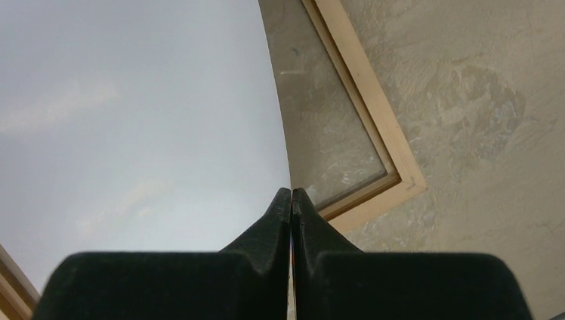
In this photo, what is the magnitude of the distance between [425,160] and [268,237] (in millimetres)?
200

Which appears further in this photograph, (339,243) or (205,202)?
(205,202)

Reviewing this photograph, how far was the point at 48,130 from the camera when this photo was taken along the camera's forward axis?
0.242 metres

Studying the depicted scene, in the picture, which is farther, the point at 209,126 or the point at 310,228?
the point at 209,126

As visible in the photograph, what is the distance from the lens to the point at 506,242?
264 mm

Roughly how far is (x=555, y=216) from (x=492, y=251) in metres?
0.059

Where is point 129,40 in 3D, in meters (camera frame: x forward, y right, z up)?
(0.230, -0.106, 0.083)

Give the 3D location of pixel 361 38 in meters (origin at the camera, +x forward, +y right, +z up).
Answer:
(0.232, 0.057, 0.087)

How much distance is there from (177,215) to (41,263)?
0.115 m

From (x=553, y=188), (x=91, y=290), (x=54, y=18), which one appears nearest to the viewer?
(x=91, y=290)

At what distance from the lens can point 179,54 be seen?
0.760 ft

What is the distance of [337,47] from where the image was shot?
21.7cm

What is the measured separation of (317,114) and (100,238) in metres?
0.193

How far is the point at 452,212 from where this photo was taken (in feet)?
0.849

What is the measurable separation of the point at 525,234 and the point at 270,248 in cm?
27.8

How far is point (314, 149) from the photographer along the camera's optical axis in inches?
9.74

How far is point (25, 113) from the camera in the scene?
0.786ft

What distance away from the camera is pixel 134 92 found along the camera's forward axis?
0.777 feet

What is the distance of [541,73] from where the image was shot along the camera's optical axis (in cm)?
23.8

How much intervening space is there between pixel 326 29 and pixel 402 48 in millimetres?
59

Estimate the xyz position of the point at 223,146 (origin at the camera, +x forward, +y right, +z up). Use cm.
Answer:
(24.4, -4.3, 1.0)

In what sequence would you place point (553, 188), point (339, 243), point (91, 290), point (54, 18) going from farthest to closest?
point (553, 188), point (54, 18), point (339, 243), point (91, 290)

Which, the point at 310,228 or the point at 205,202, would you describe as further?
the point at 205,202
